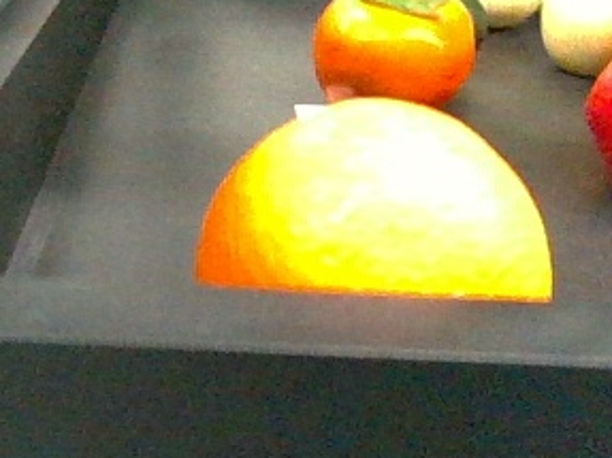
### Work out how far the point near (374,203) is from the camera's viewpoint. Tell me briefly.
Around 202 millimeters.

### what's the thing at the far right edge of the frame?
It's a red, rounded object that's partly cut off by the frame, probably a fruit.

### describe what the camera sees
A dark tray or bin holds a bright orange fruit at the front with its lower part hidden by the rim, a smaller orange fruit with a green leafy top behind it, and parts of pale and red round objects to the right.

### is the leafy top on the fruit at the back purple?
No, the leafy top is green.

